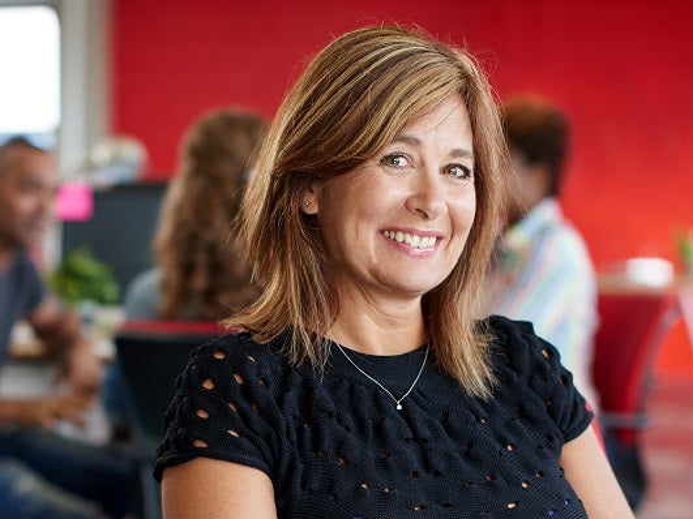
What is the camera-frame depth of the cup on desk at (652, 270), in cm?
934.4
